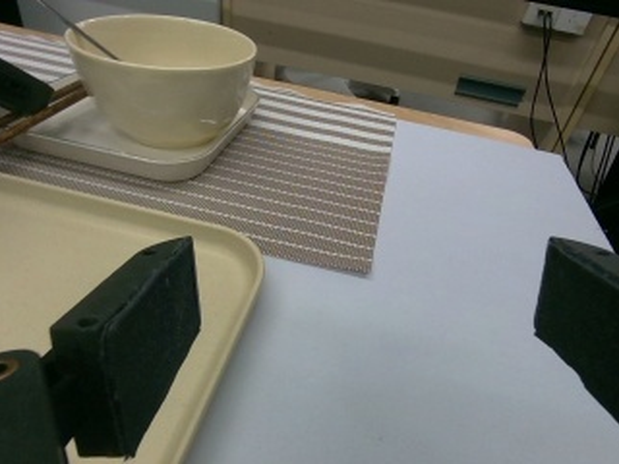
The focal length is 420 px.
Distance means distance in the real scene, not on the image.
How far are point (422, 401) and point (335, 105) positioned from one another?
307 millimetres

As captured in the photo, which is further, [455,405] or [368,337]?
[368,337]

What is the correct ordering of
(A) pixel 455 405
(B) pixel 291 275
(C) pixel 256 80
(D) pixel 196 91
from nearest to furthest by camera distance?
(A) pixel 455 405, (B) pixel 291 275, (D) pixel 196 91, (C) pixel 256 80

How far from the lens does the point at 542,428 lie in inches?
6.45

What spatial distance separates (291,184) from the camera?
0.937 feet

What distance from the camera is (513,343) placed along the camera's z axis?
0.647ft

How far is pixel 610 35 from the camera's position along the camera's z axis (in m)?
1.13

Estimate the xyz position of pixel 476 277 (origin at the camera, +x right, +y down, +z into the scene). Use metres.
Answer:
(0.094, 0.026, 0.232)

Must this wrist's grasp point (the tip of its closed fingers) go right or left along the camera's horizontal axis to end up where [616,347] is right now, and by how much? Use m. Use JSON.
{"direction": "right", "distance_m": 0.040}

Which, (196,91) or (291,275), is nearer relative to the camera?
(291,275)

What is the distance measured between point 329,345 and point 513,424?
81mm

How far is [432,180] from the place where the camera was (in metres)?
0.32

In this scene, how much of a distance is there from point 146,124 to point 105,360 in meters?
0.24

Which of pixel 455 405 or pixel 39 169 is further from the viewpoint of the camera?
pixel 39 169

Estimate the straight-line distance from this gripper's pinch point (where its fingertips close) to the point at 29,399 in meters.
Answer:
0.08

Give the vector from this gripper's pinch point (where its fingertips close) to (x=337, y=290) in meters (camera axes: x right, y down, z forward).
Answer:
(0.000, 0.023, 0.101)

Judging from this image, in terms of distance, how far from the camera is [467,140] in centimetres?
38.3

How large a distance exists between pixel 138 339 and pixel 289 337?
118 millimetres

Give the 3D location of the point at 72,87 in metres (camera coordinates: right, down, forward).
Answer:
(-0.168, -0.103, 0.305)

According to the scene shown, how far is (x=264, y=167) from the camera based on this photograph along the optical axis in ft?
0.98

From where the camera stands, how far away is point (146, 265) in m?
0.09

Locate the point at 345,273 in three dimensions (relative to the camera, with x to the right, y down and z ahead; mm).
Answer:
(19, 22, 224)

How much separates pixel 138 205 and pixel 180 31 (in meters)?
0.16

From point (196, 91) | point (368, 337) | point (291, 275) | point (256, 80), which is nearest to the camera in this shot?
point (368, 337)

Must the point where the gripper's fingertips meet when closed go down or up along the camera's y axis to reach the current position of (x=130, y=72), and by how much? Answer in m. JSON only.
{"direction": "up", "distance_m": 0.096}

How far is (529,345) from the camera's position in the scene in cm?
19.7

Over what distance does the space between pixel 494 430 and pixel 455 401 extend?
1.7 cm
